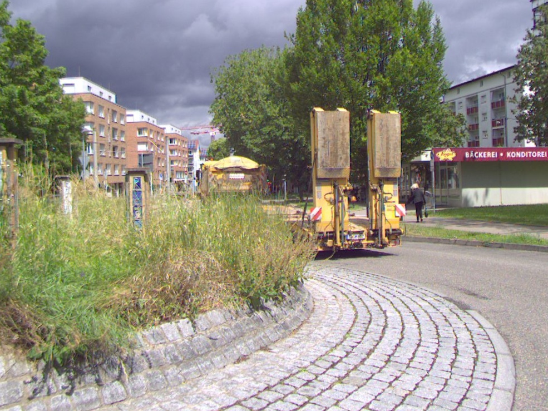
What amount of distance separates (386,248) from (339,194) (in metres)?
2.16

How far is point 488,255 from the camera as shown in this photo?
12.4 meters

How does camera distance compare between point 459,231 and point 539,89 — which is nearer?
point 459,231

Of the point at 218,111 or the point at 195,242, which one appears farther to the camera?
the point at 218,111

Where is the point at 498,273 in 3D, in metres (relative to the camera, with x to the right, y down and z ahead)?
(3.88, 1.12, 9.74)

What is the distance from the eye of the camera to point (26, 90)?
29724 mm

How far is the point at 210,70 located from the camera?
76394 mm

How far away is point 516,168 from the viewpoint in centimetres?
3309

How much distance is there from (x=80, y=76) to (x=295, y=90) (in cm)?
6601

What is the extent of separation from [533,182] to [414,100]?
18.1 m

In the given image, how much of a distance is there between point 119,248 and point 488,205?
24571 millimetres

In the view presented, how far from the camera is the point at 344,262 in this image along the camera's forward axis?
1118cm

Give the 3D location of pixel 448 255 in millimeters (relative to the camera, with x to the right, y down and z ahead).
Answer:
(3874, 1052, 12421)

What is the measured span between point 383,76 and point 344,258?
26.7ft

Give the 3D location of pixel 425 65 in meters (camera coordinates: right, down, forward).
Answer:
(5.98, -5.31, 21.55)

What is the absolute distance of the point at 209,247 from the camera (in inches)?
208

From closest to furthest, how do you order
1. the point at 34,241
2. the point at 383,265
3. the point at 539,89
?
the point at 34,241 < the point at 383,265 < the point at 539,89

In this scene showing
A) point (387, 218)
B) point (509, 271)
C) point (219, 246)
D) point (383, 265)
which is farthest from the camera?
point (387, 218)

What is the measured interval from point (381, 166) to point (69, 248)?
8711mm

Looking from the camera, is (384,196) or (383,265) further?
(384,196)

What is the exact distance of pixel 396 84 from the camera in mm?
19167

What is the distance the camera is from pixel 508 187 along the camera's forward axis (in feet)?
108

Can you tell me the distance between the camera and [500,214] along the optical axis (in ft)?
71.1
